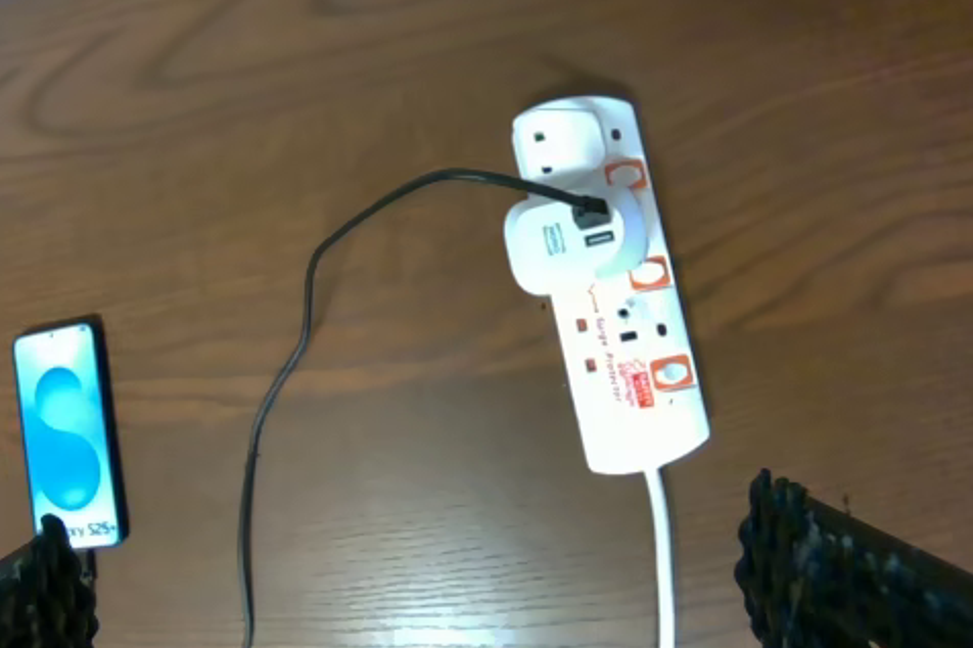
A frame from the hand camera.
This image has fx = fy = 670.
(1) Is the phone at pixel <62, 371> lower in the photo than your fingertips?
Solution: no
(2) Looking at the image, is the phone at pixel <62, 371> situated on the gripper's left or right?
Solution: left
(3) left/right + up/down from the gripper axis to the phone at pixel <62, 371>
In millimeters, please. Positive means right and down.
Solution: [-237, 156]
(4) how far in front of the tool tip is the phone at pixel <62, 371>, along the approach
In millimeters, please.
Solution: 343
